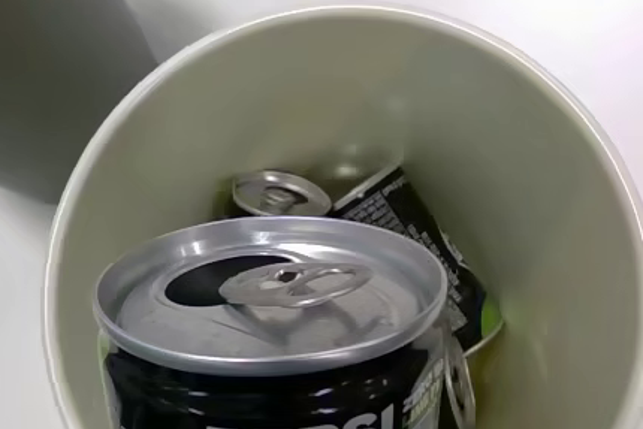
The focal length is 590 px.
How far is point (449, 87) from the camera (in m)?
0.235
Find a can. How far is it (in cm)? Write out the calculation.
Pixel: (260, 192)
Edges: (231, 193), (325, 193)
Size in pixels = 325 - 231 = 94 px
Real size ≈ 5.0 cm
Distance = focal length × real size / size in pixels = 590 × 5.0 / 94 = 31.4 cm
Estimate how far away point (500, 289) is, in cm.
30.8
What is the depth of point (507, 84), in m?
0.210
